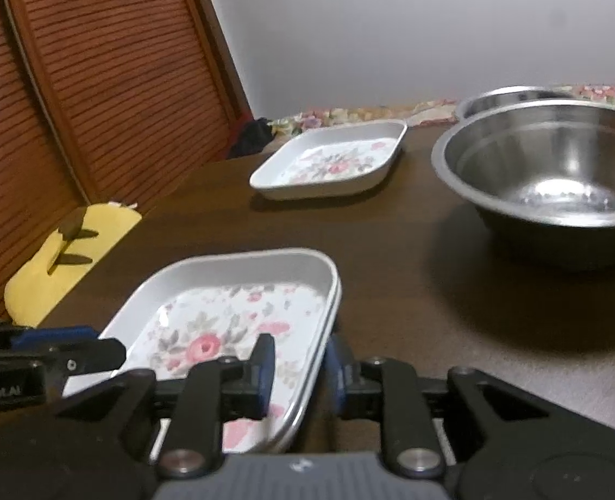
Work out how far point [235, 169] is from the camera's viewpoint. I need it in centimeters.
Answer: Roughly 49.7 centimeters
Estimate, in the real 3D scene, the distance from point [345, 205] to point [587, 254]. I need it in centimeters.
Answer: Roughly 19.9 centimeters
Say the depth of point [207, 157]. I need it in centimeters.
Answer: Roughly 123.6 centimeters
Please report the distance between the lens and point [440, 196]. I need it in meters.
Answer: Roughly 0.290 meters
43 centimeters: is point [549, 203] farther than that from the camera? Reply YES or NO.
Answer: NO
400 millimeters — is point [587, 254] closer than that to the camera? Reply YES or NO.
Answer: YES
